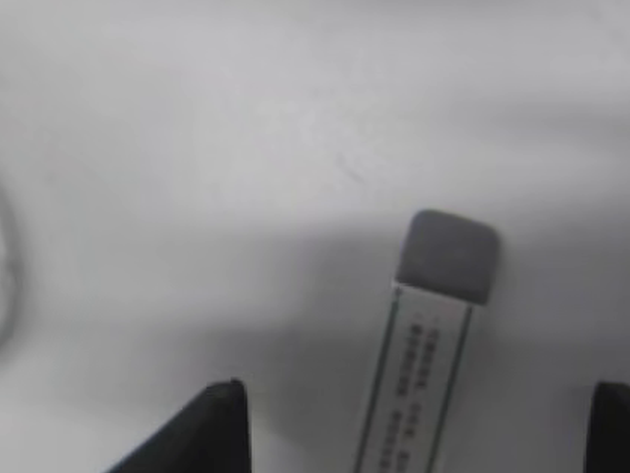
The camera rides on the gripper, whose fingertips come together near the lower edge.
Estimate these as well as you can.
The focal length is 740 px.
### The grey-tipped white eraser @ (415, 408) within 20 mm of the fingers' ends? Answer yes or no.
yes

